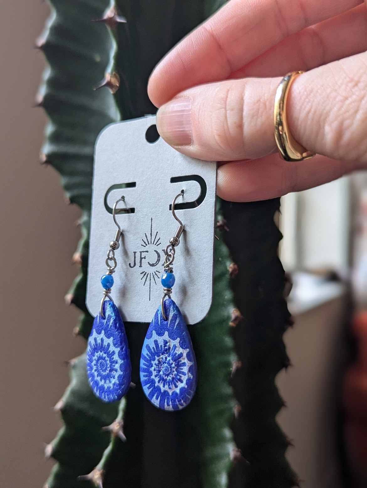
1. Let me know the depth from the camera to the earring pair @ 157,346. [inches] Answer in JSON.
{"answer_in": 6.5}
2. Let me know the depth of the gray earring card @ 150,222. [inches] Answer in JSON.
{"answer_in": 6.7}
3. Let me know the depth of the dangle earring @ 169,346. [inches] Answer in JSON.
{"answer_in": 6.4}
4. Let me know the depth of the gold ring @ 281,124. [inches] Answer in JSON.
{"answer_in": 5.8}
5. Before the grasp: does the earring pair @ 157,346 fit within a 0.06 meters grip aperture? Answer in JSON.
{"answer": true}
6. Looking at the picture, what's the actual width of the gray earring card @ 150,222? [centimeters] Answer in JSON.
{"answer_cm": 3.3}
